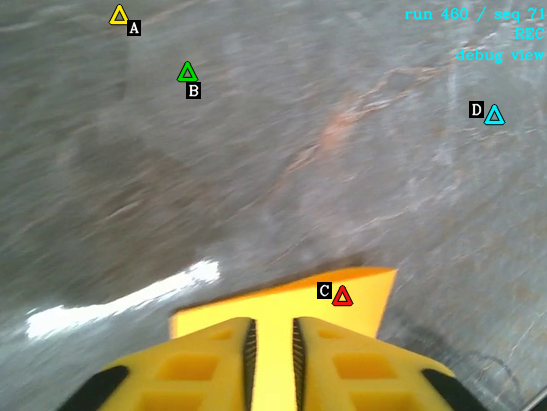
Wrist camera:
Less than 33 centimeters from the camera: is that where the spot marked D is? Yes
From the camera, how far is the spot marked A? 7.4 centimeters
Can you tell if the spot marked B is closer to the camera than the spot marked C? Yes
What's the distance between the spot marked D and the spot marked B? 14.9 centimeters
